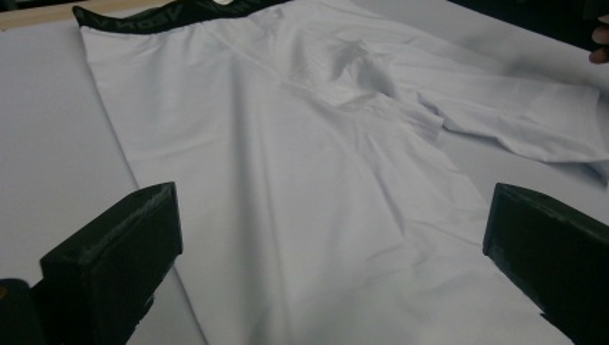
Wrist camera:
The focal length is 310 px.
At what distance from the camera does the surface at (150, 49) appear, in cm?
29.9 centimetres
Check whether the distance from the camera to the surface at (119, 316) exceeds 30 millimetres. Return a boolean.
true
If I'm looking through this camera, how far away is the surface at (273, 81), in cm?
29.3 centimetres
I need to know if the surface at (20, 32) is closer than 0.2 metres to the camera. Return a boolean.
false
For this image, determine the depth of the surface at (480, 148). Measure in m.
0.270 metres
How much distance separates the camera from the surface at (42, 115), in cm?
21.9 centimetres
